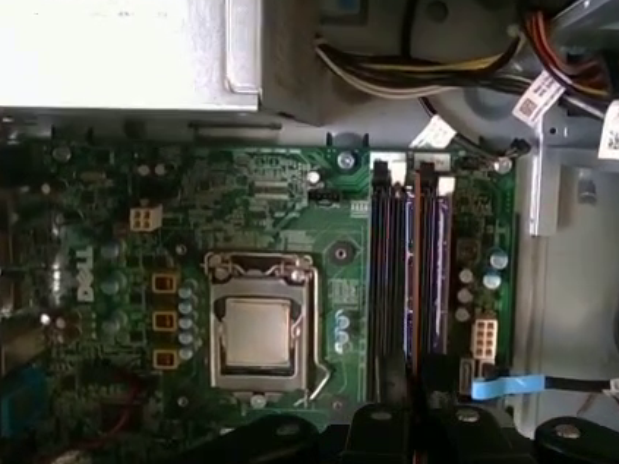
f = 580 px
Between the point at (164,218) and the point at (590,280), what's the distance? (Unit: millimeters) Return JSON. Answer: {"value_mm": 209}
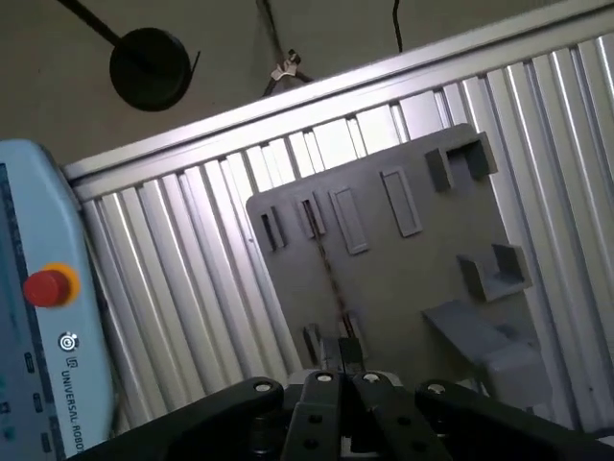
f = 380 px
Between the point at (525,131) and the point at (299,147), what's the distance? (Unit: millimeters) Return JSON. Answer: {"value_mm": 197}
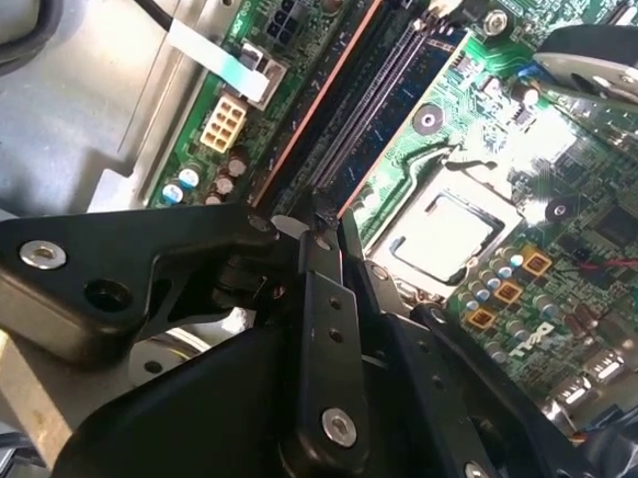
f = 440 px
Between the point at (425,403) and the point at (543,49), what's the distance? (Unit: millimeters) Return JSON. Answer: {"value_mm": 115}
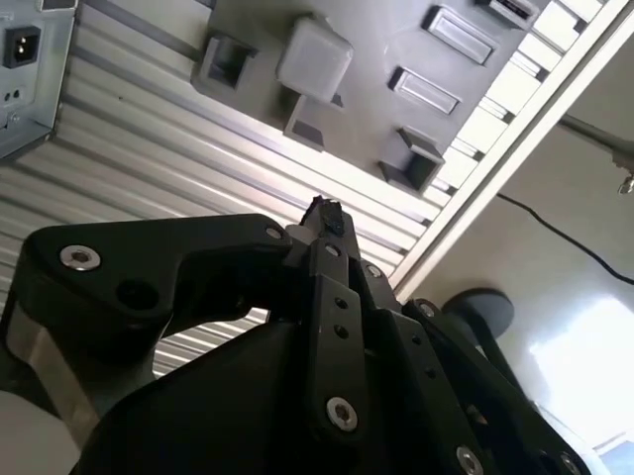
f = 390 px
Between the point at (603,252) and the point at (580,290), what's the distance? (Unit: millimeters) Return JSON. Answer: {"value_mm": 185}
